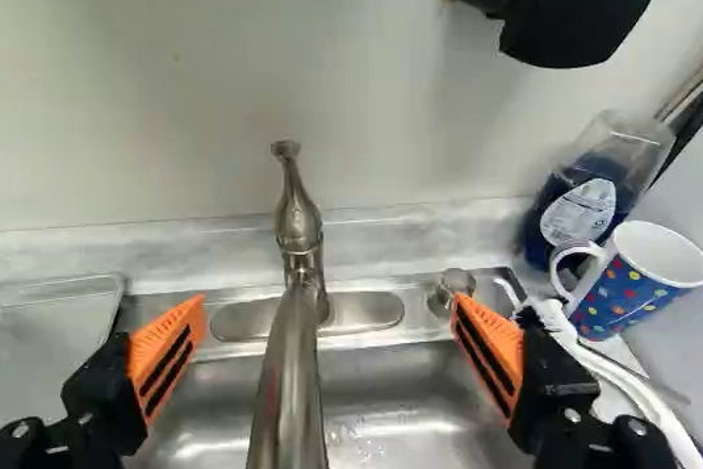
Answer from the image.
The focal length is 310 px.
The object referred to as the bottle is roughly eight inches long.
